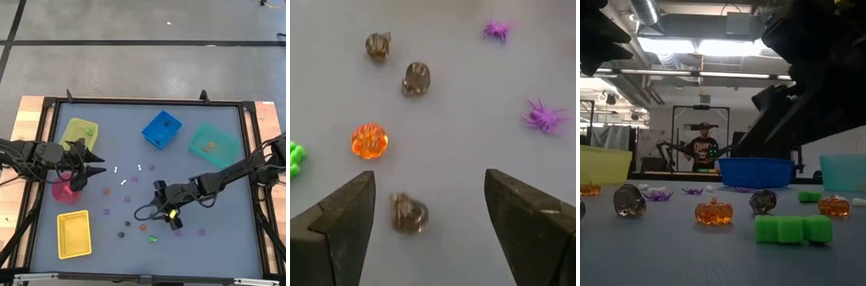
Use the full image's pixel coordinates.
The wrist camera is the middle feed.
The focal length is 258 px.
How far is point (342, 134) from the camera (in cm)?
17.7
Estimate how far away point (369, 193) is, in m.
0.09
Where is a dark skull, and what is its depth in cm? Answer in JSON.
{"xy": [409, 214], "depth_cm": 13.8}
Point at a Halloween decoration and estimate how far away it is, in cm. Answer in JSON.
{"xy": [369, 141], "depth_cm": 16.5}
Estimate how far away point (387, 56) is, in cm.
21.4
